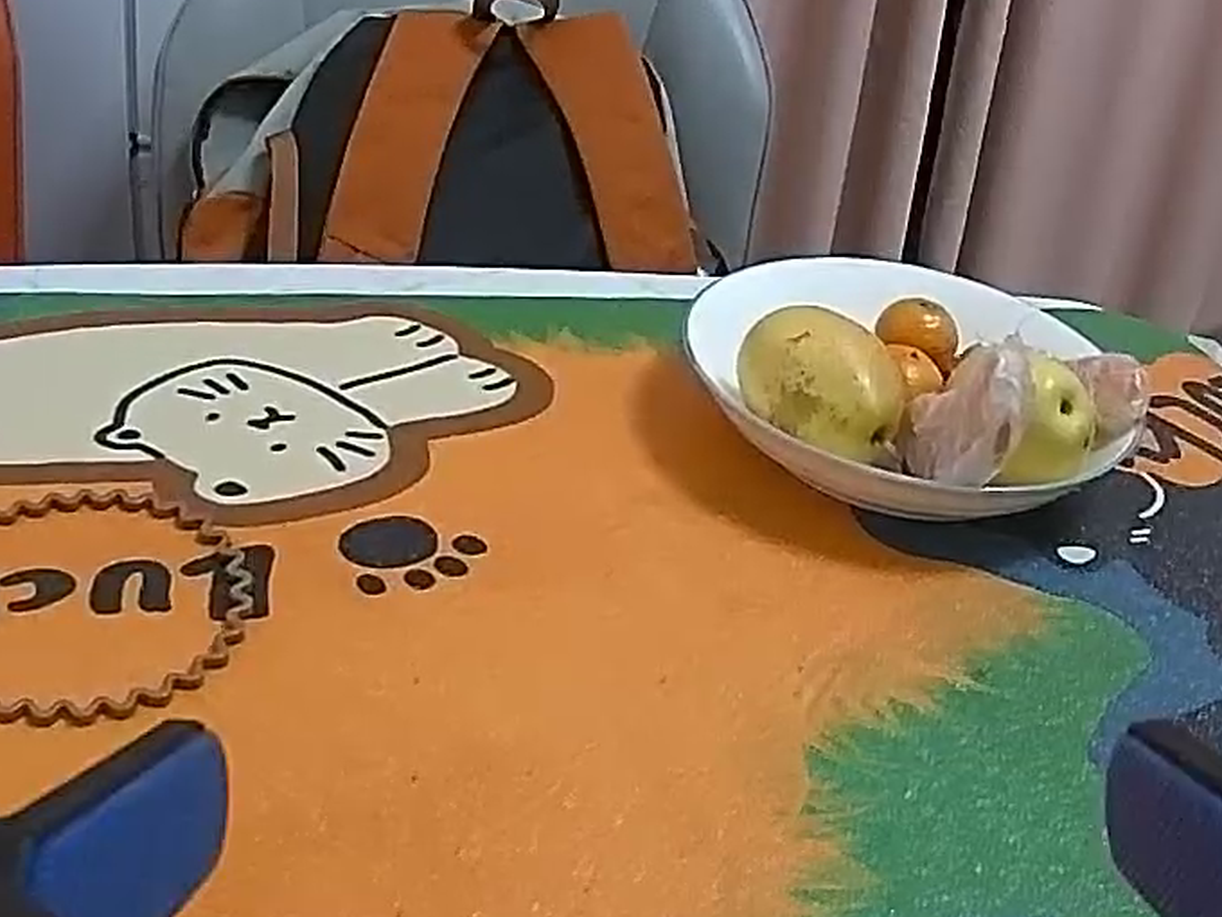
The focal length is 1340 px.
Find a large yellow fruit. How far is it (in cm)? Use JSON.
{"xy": [822, 378], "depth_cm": 52.0}
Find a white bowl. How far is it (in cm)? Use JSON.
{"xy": [710, 355], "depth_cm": 56.7}
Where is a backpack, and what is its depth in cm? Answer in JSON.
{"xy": [441, 135], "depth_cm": 89.6}
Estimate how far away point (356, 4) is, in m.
0.979
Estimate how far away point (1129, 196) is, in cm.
198.6
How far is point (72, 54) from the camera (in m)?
1.111
